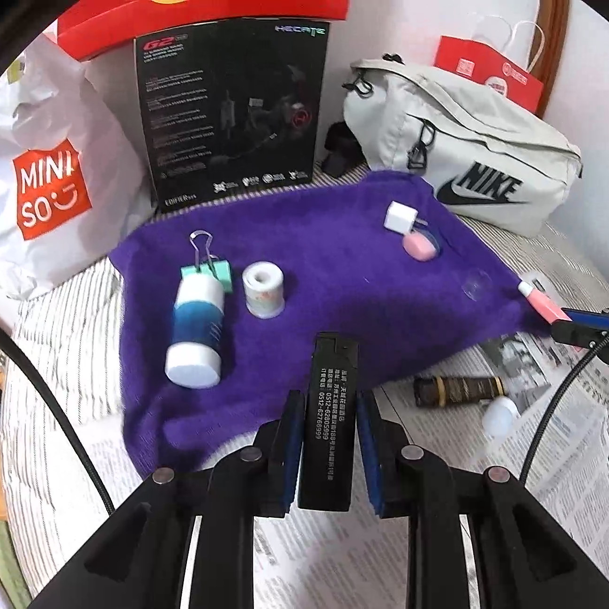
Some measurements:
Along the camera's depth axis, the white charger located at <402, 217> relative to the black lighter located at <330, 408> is farther.
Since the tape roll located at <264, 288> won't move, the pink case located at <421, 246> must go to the left in the image to meet it.
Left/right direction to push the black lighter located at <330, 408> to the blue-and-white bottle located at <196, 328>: left.
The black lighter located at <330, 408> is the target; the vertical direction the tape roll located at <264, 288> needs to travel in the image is down.
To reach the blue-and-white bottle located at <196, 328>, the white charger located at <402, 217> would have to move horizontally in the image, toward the left.
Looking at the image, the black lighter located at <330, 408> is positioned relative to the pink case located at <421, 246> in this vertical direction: down.
